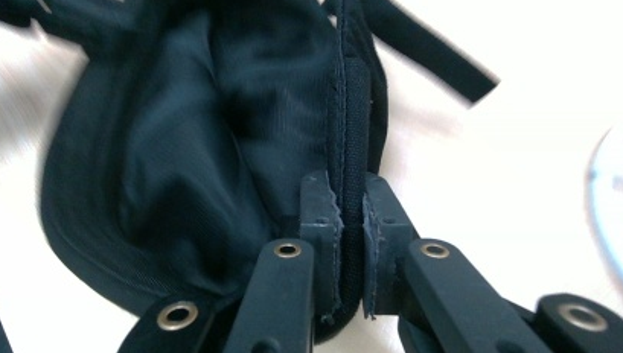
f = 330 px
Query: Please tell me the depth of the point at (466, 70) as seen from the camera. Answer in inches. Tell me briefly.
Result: It's roughly 5.5 in from the lens.
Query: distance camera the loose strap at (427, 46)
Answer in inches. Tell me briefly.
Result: It's about 5.5 in away.
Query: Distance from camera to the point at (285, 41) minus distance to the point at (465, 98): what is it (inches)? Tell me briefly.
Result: Estimated 1.3 in.
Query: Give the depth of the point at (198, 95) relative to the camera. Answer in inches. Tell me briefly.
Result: 6.5 in or so.
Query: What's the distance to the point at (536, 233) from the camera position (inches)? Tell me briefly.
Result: Approximately 4.9 in.
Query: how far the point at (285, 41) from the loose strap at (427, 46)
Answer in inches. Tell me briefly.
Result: My estimate is 3.2 in.
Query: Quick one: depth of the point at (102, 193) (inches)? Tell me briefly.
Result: I'd say 6.2 in.
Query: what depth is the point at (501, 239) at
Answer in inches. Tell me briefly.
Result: 5.0 in, roughly.
